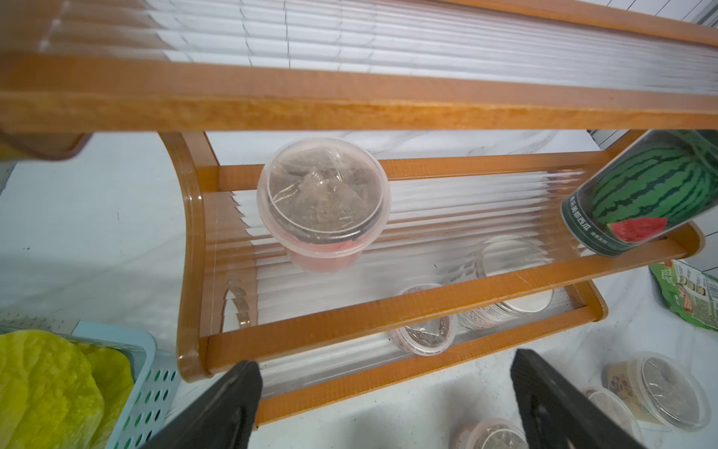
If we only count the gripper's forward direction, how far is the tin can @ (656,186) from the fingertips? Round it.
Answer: 12 centimetres from the fingertips.
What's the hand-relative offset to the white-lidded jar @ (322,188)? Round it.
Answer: I'd say 3 centimetres left, 4 centimetres up and 8 centimetres forward.
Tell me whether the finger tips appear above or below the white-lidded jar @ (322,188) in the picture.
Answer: The finger tips appear below the white-lidded jar @ (322,188) in the picture.
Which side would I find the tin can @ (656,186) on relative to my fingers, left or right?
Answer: Right, judging by the image.
